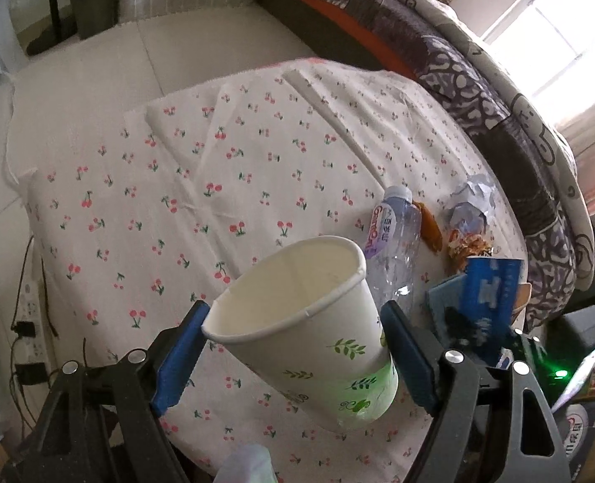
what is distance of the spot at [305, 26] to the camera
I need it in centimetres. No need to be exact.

74 cm or so.

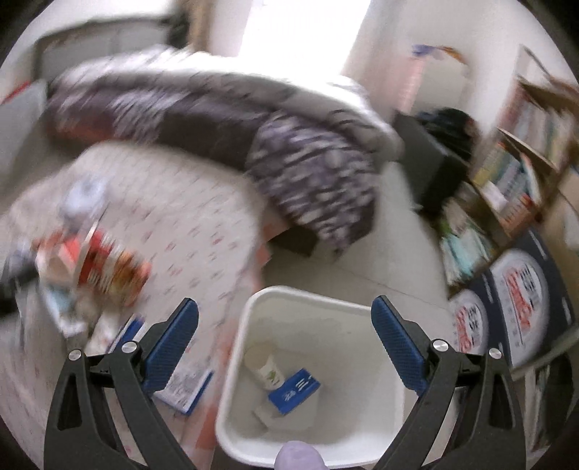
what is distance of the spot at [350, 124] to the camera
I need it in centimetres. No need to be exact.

48 cm or so.

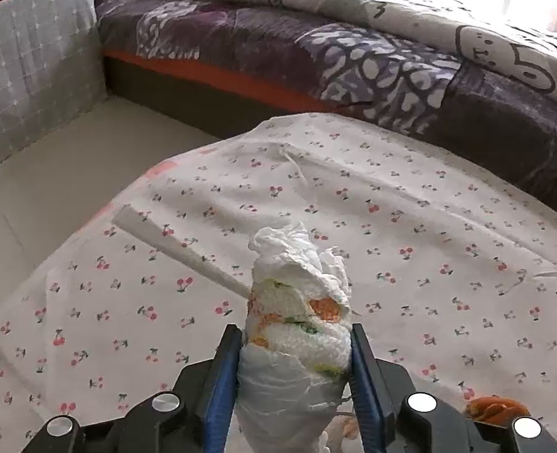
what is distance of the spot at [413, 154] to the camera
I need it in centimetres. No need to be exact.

46 cm or so.

